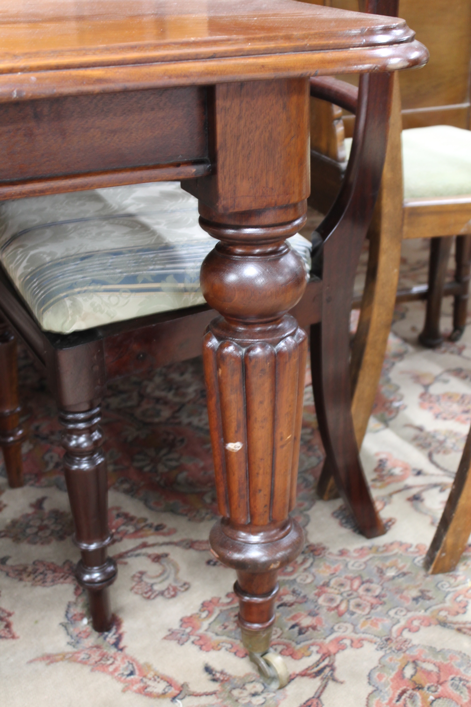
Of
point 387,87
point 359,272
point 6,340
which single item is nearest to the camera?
point 387,87

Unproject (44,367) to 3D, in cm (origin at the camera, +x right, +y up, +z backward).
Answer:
(-26, -2, -91)

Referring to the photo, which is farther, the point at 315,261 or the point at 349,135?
the point at 349,135

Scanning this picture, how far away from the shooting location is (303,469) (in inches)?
56.7

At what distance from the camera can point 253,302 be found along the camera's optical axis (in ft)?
2.28

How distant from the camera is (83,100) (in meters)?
0.56

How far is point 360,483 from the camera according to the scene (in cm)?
122

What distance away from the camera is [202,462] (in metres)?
1.47

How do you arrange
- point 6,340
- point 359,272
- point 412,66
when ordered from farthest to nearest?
point 359,272, point 6,340, point 412,66

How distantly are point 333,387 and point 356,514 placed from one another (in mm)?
258

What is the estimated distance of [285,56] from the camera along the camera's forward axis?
57 centimetres

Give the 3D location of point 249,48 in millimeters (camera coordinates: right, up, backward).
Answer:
(12, 251, -561)

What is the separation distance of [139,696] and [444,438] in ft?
2.95

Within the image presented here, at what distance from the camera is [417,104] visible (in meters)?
1.47

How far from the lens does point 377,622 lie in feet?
3.44

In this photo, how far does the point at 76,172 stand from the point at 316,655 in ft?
2.50

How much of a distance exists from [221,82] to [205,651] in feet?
2.61

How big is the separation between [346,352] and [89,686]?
2.04 feet

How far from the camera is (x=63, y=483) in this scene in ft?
4.67

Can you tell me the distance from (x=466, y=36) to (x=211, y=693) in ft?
4.23

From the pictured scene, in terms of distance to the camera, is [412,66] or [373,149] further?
[373,149]

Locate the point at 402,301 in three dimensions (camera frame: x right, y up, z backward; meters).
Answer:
(0.48, 0.15, -1.95)

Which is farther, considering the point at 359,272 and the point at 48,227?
the point at 359,272
